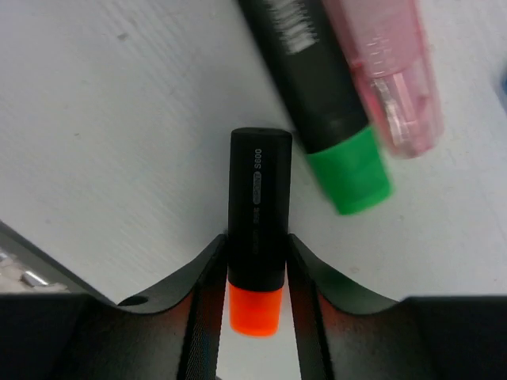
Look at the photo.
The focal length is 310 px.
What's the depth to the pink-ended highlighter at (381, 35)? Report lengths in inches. The depth is 3.9 in.
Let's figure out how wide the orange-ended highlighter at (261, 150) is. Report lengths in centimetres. About 2.5 cm across.
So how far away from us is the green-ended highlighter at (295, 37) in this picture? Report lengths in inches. Its depth is about 3.9 in.
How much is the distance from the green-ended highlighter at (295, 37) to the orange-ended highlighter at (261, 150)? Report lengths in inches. Somewhere around 1.6 in.
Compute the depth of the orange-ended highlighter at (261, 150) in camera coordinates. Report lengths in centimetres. Estimated at 11.9 cm.
